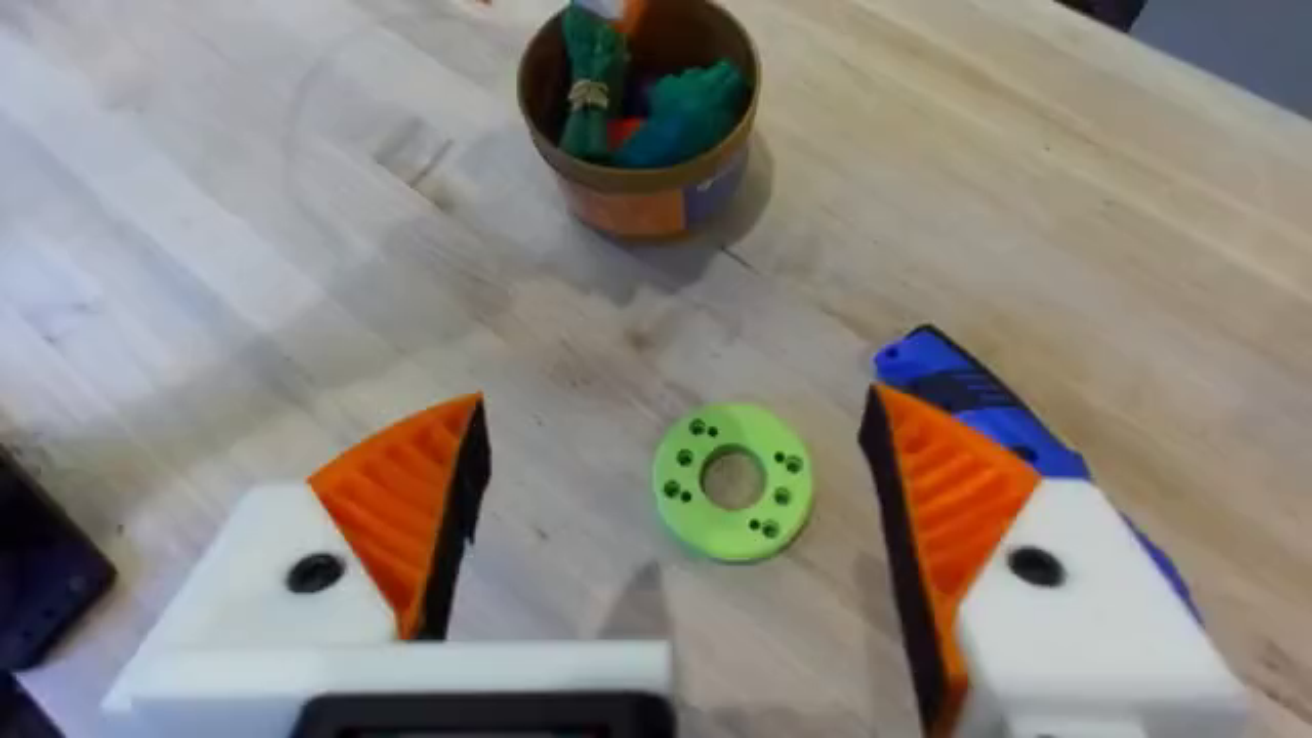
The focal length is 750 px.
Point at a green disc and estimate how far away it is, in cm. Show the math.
Location: (732, 482)
Edges: (652, 482), (810, 482)
Apparent size = 810 − 652 = 158 px
Physical size ≈ 8.8 cm
Depth = focal length × physical size / apparent size = 750 × 8.8 / 158 = 41.8 cm
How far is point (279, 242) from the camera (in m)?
0.523
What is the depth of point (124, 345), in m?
0.502
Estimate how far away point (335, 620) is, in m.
0.109
